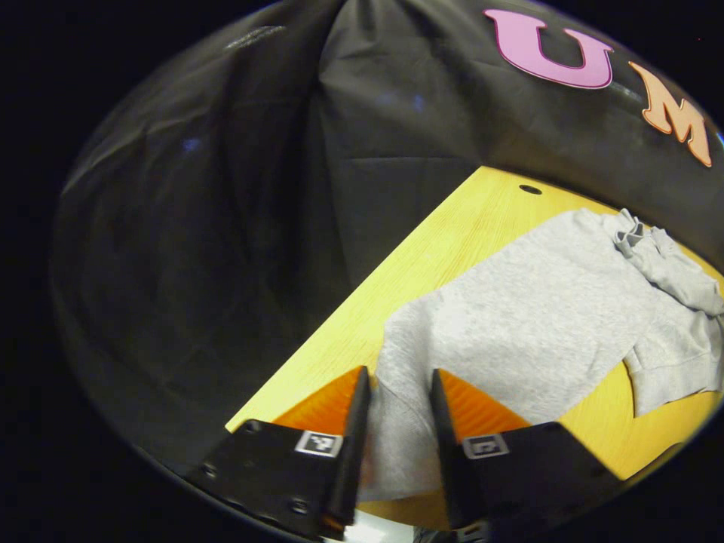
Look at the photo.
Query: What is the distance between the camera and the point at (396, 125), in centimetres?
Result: 49.2 cm
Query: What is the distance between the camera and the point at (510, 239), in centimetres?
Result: 26.5 cm
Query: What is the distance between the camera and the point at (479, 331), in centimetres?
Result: 15.3 cm
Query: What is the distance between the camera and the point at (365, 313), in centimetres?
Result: 19.4 cm
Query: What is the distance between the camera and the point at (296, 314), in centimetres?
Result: 64.4 cm
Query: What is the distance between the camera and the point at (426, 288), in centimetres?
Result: 21.0 cm
